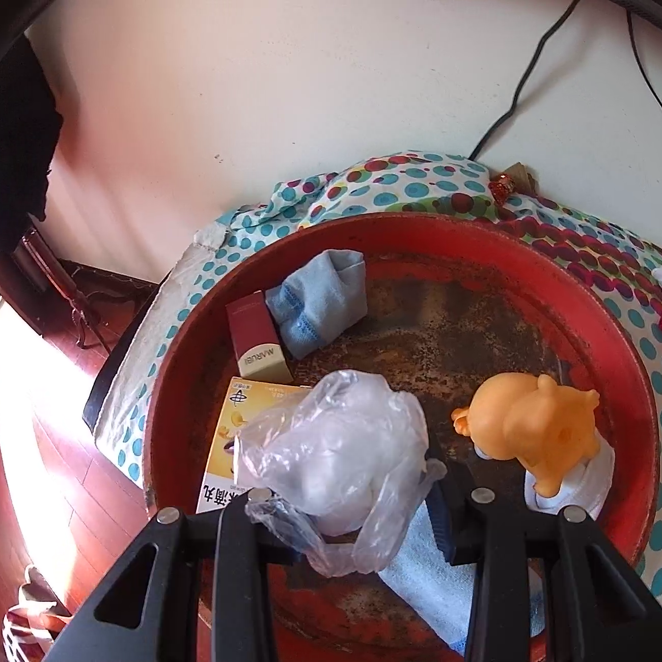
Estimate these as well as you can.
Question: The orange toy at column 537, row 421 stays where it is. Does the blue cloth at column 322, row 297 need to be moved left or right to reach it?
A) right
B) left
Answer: A

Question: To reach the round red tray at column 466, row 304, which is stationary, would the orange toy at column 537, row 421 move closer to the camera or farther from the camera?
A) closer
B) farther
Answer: B

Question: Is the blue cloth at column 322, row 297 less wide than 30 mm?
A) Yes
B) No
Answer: B

